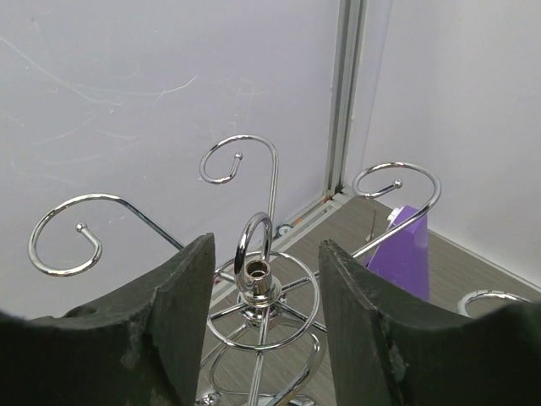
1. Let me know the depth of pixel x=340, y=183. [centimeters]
76.6 centimeters.
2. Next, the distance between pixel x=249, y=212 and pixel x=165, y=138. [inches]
9.2 inches.
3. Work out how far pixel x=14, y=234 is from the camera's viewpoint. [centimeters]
36.5 centimeters.
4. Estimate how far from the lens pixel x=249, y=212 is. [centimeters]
63.2 centimeters.
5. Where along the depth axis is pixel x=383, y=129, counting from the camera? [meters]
0.636 meters.
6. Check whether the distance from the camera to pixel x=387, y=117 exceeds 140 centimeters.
No.
